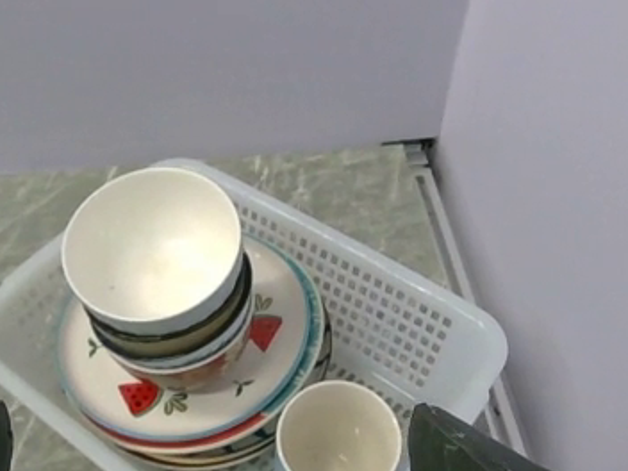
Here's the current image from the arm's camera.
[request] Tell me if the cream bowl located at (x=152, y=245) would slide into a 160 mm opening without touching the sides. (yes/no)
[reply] yes
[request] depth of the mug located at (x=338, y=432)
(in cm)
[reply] Somewhere near 49.2 cm.
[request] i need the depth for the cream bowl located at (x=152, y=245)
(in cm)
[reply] Somewhere near 46.5 cm.
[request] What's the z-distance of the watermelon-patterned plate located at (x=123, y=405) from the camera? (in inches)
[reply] It's 21.0 in away.
